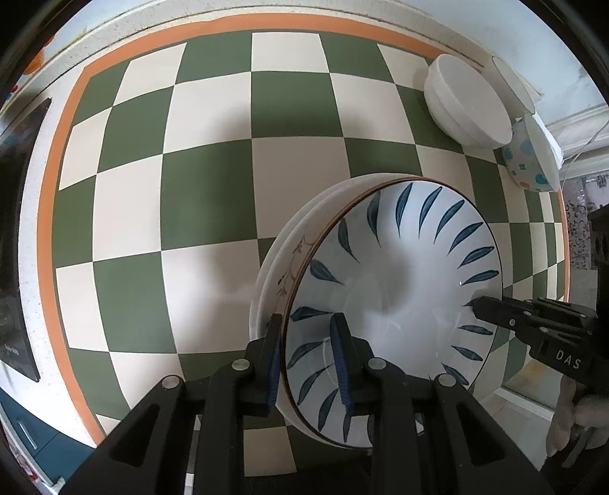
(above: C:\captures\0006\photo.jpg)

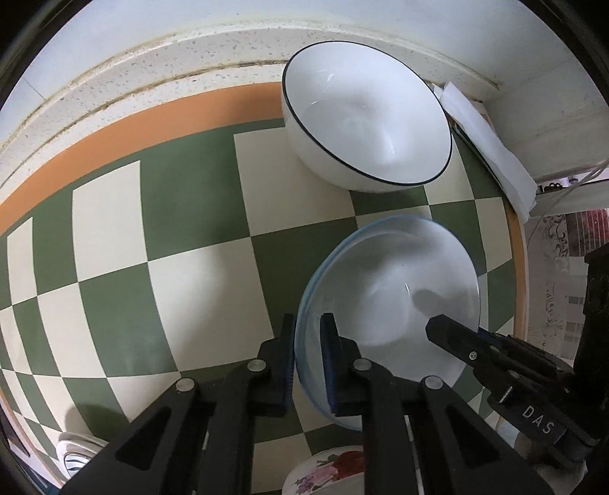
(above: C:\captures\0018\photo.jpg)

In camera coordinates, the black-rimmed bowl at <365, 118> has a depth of 16 cm.
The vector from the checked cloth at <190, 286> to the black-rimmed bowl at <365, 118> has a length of 18 cm.
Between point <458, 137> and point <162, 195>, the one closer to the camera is point <162, 195>.
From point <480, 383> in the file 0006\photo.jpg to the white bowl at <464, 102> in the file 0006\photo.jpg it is 32 cm.
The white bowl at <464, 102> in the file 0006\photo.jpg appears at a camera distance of 14 cm.
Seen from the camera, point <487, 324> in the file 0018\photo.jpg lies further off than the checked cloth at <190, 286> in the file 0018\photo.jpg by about 6 cm.
